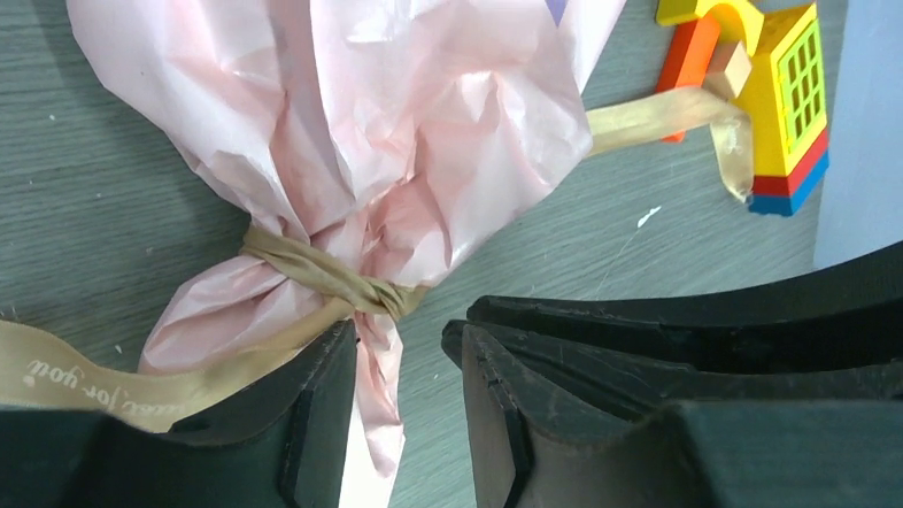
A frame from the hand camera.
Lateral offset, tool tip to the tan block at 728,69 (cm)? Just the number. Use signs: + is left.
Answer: -19.9
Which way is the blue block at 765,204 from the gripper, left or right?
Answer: right
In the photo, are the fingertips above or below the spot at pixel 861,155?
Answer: below
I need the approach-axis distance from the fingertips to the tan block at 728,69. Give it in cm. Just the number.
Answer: 21.2
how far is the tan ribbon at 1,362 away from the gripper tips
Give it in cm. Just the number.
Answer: 12.4
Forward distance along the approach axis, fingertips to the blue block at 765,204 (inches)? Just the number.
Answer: 8.3
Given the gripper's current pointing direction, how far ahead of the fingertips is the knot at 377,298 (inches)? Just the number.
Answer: 0.7
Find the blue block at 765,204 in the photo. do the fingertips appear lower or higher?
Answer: lower
